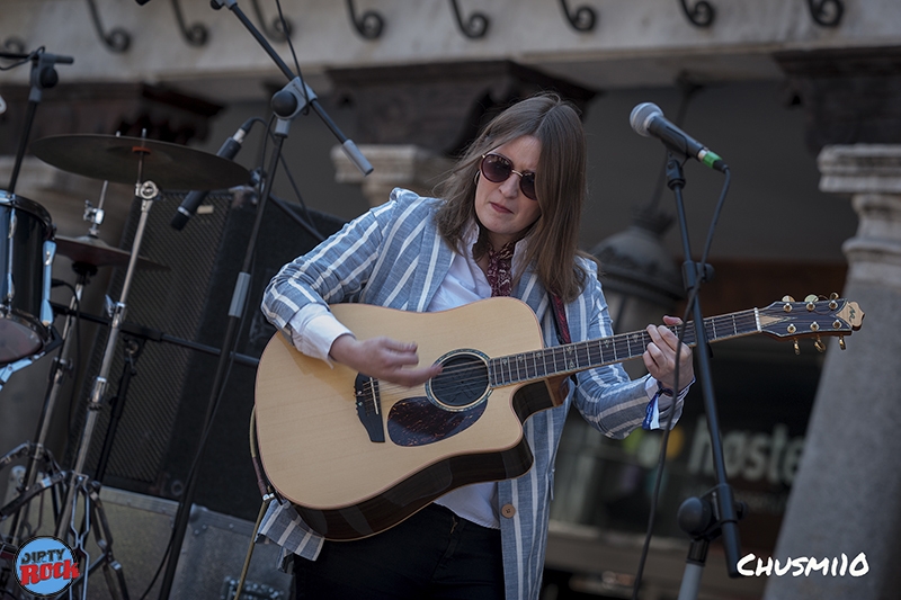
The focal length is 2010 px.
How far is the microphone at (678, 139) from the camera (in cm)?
423.8
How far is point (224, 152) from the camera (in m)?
5.949
